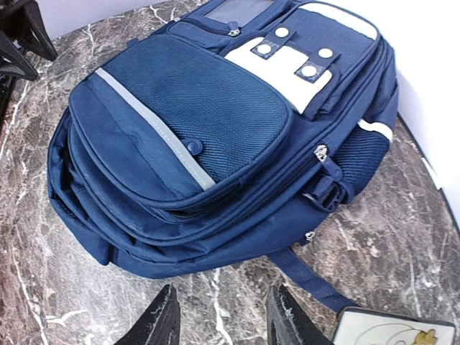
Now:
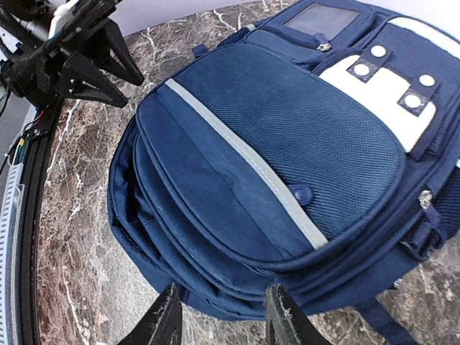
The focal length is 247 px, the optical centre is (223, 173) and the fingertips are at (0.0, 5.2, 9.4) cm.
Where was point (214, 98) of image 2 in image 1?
[132, 80]
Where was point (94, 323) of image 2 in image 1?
[42, 297]
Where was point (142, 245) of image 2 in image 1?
[74, 209]
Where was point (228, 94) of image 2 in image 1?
[143, 76]
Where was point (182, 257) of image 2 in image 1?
[104, 214]
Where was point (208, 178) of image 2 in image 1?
[118, 138]
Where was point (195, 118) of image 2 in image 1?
[114, 96]
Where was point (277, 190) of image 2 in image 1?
[171, 144]
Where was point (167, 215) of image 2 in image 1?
[92, 180]
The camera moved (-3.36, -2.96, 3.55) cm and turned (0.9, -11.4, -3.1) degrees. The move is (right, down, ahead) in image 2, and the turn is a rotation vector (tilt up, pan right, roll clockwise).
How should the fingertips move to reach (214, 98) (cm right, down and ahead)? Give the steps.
Same point in image 1: (132, 80)
Lens distortion: too large to triangulate
Estimated depth ≈ 21.1 cm
Right of the camera = (x - centre x) * depth / focal length = (214 - 223) * 21.1 / 247 = -0.8 cm
Down from the camera = (y - centre y) * depth / focal length = (98 - 173) * 21.1 / 247 = -6.4 cm
Offset = (right, down, depth) - fingertips = (-0.8, -6.4, 21.1) - (0.0, 5.2, 9.4) = (-0.8, -11.6, 11.7) cm
Would closing now pinch that exact spot? no
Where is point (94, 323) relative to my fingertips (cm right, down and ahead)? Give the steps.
Same point in image 1: (42, 297)
Lens distortion: too large to triangulate
Estimated depth ≈ 23.3 cm
Right of the camera ≈ -15.7 cm
Down from the camera ≈ 18.2 cm
Offset = (right, down, depth) - fingertips = (-15.7, 18.2, 23.3) - (0.0, 5.2, 9.4) = (-15.7, 13.0, 13.9) cm
Would closing now pinch that exact spot? no
